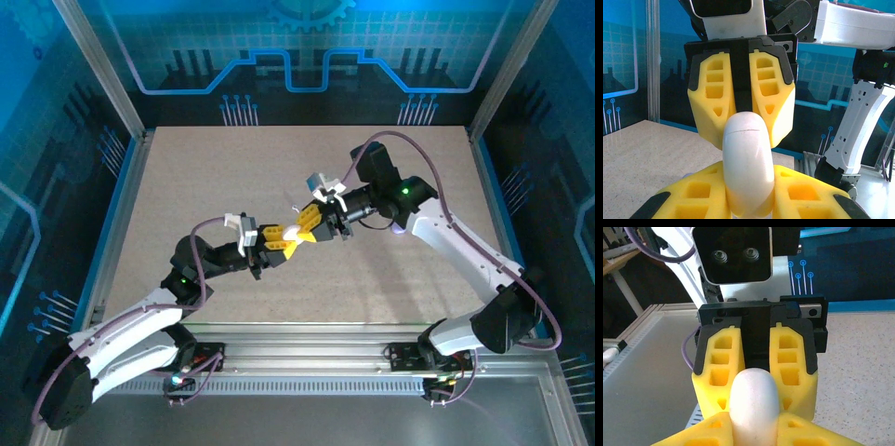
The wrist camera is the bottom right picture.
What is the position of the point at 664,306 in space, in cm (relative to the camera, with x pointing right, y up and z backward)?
(-35.0, 12.4, -95.1)

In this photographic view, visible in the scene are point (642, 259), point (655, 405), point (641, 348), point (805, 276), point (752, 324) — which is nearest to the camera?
point (752, 324)

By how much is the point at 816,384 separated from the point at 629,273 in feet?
7.646

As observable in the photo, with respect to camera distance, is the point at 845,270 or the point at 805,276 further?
the point at 805,276

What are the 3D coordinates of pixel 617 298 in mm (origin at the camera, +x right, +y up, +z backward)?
(-1223, 354, -2129)

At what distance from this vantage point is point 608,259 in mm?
1870

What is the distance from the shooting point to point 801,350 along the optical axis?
0.127m

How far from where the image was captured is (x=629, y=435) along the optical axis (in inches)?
19.52

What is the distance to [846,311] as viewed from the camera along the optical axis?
2.164 ft

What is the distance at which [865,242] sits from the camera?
0.584m

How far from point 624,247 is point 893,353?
82.65 inches

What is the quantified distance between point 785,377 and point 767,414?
1.68 inches

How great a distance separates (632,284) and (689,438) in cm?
239.2

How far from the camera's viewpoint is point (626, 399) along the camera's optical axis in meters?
0.583

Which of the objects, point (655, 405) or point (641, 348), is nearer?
point (655, 405)

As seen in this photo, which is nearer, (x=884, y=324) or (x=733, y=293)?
(x=733, y=293)

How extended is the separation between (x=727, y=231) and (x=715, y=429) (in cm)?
9.4

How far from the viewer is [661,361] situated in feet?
2.208

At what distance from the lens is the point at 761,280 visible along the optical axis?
0.463 ft

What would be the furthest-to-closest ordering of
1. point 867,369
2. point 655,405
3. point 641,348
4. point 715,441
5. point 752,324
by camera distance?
point 641,348 → point 655,405 → point 867,369 → point 752,324 → point 715,441

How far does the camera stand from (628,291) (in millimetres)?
1999

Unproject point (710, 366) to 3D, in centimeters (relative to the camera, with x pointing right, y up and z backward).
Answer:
(-2.1, -1.6, -12.7)
